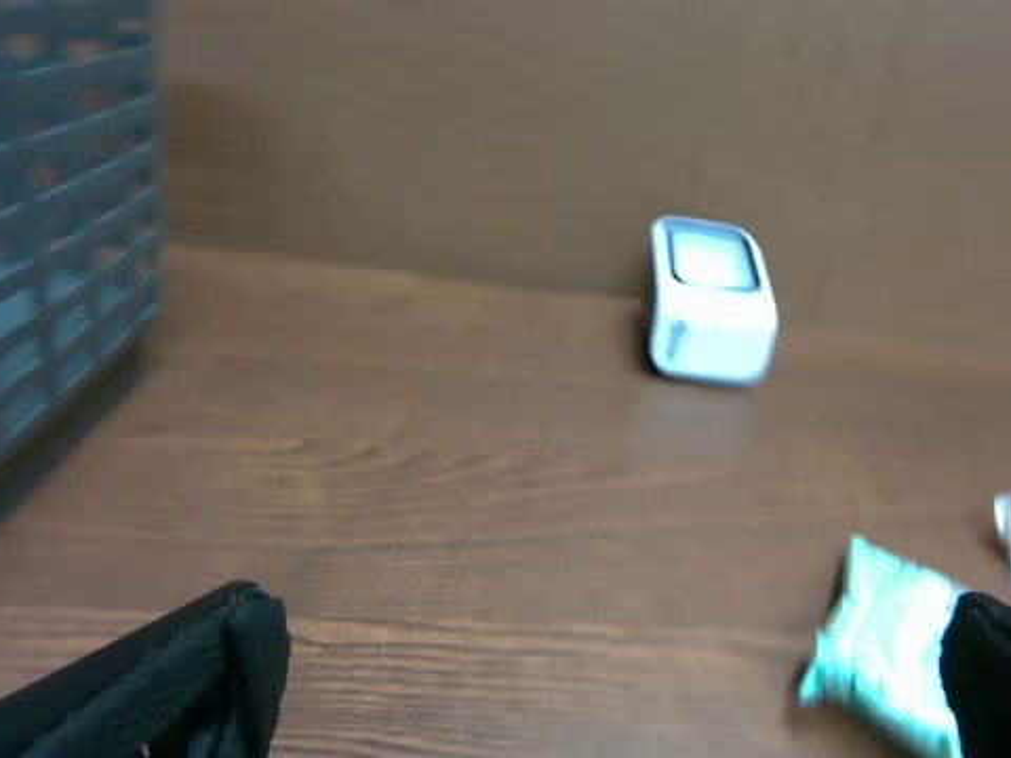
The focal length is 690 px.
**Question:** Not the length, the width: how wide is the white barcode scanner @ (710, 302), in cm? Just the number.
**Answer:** 9.3

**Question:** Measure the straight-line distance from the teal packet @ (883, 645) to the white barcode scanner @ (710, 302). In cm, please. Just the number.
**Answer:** 27.2

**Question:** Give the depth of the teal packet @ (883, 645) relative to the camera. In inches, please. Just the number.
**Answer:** 11.2

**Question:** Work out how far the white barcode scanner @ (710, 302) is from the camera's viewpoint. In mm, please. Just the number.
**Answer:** 494

